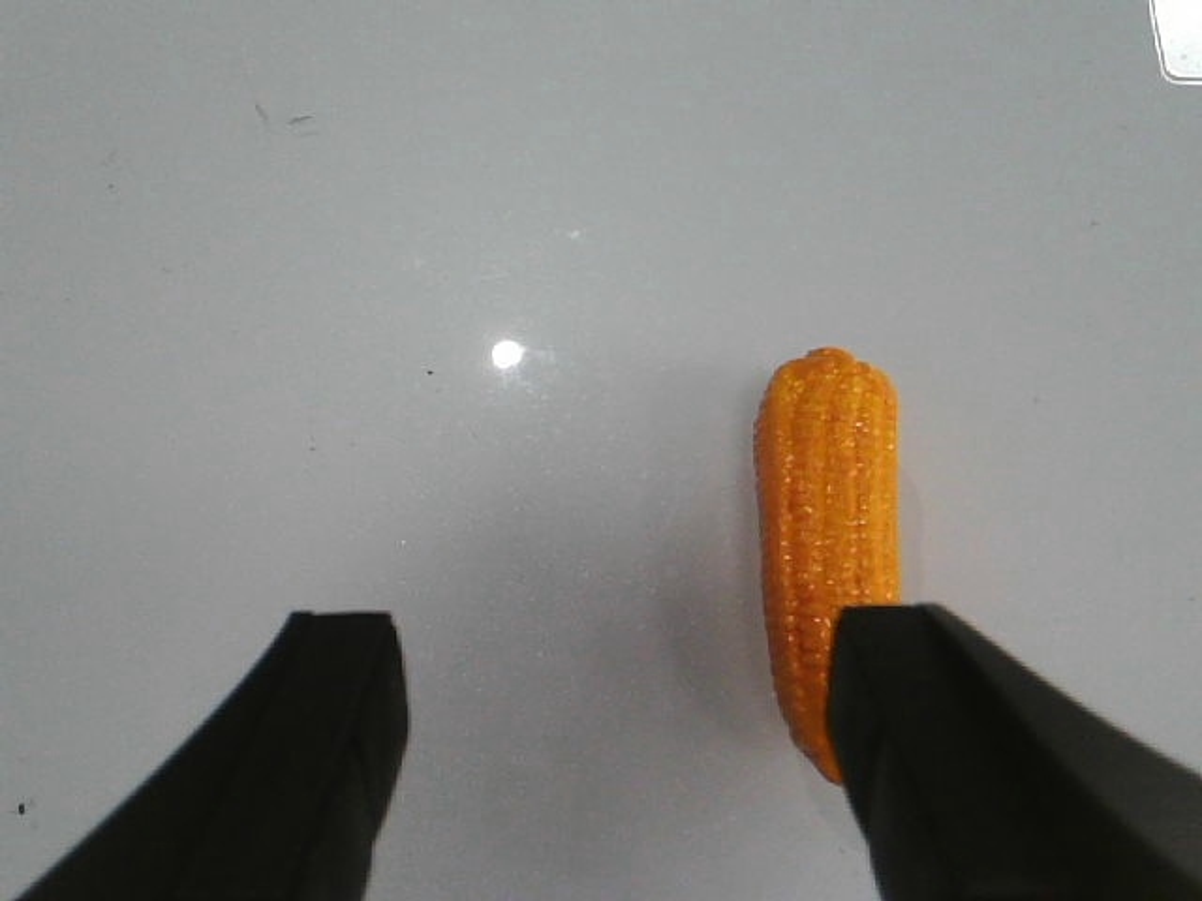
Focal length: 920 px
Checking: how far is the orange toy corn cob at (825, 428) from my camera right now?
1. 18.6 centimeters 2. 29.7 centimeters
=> 2
